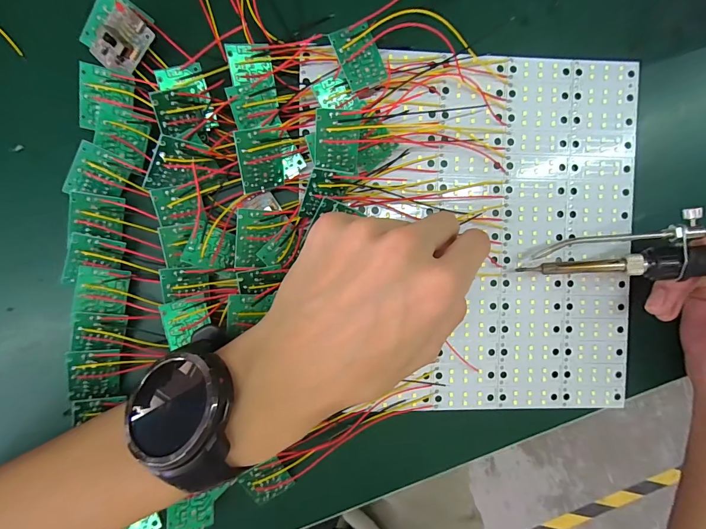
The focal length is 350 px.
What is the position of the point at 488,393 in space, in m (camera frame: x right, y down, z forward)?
(0.094, 0.090, 0.244)

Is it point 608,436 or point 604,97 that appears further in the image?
point 608,436

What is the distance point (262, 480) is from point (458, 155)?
0.244 m

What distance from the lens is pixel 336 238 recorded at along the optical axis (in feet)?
0.555

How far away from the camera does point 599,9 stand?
244 mm

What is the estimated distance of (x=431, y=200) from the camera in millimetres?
234

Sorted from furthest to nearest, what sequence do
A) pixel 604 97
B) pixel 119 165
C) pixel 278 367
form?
1. pixel 604 97
2. pixel 119 165
3. pixel 278 367

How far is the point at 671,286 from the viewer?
214 mm

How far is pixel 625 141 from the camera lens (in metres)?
0.241

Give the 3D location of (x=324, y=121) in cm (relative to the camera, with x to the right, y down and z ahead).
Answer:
(-1.5, -7.8, 19.2)

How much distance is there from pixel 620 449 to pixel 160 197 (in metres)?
1.370

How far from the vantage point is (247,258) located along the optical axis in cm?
20.9

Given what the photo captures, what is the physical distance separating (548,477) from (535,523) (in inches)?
5.82

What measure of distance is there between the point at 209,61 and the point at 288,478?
0.870 feet

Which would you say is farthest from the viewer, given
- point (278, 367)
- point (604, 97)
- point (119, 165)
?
point (604, 97)

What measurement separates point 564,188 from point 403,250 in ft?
0.522

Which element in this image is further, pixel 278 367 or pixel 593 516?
pixel 593 516

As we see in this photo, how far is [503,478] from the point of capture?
3.348 feet

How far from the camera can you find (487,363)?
0.799 ft

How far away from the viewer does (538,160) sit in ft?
0.785

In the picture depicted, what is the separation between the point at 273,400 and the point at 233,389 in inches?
0.73

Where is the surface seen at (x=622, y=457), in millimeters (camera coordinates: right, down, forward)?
(799, 571, 1042)

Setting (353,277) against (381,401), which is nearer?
(353,277)
